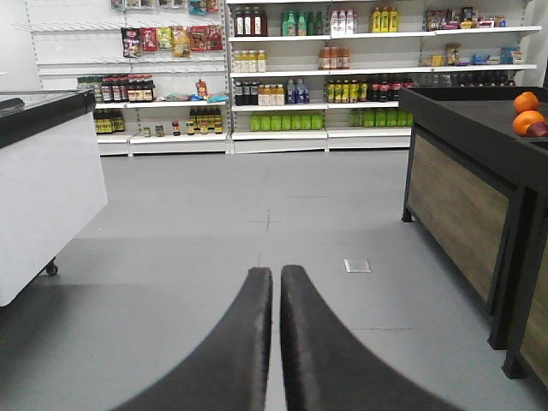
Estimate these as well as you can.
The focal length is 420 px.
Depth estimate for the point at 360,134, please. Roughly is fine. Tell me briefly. The camera is separated from the point at 360,134 by 393 cm.
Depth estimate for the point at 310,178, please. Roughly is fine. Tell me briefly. The camera is separated from the point at 310,178 by 323 cm.
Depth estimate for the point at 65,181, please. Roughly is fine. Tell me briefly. The camera is separated from the point at 65,181 by 157 cm.
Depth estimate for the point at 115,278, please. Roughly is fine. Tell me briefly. The camera is separated from the point at 115,278 by 196 cm.
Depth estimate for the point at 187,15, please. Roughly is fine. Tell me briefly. The camera is separated from the point at 187,15 by 396 cm.
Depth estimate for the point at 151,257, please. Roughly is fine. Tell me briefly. The camera is separated from the point at 151,257 by 214 cm.
